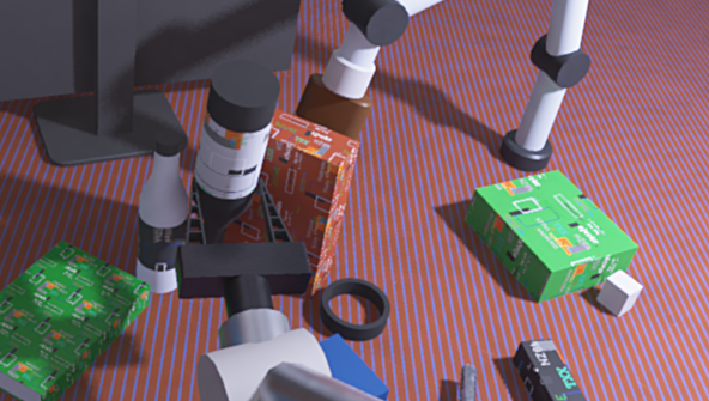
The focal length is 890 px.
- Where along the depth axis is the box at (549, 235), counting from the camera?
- The box at (549, 235) sits about 1.29 meters away.
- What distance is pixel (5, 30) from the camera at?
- I'd say 1.21 meters.
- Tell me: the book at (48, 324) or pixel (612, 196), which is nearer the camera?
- The book at (48, 324) is the nearer one.
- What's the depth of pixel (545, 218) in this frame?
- Its depth is about 1.32 meters.
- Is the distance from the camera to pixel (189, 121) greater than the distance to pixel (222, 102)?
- yes
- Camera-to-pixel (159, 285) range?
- The camera is 1.14 meters from pixel (159, 285).
